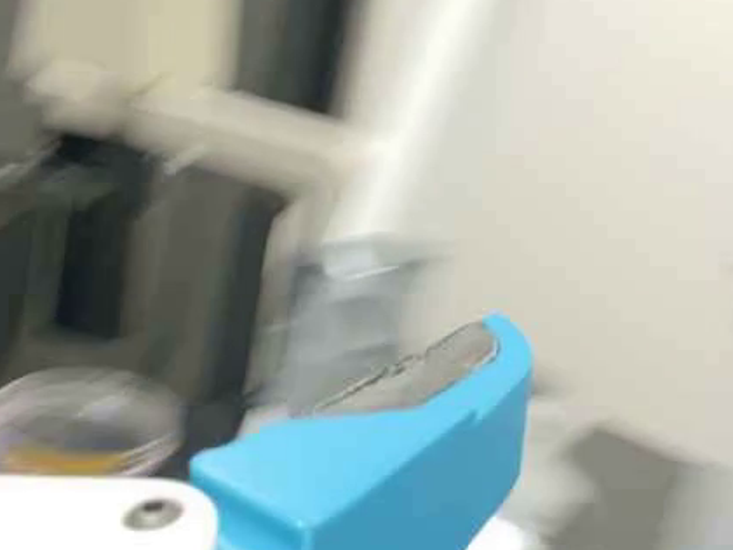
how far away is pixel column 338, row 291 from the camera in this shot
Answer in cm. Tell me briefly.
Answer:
From the lens, pixel column 338, row 291 is about 27.9 centimeters away.
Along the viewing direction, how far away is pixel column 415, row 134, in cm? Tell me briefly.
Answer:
The distance from the camera to pixel column 415, row 134 is 29.4 centimeters.
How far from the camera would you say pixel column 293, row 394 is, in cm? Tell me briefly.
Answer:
Pixel column 293, row 394 appears at a camera distance of 28.4 centimeters.
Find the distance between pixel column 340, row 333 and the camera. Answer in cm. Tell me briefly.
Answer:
The depth of pixel column 340, row 333 is 28.0 centimeters.
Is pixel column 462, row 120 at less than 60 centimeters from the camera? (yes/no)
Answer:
yes
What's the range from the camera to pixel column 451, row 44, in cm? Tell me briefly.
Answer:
Looking through the camera, pixel column 451, row 44 is about 29.5 centimeters away.
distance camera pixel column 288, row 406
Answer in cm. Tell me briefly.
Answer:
Pixel column 288, row 406 appears at a camera distance of 28.7 centimeters.
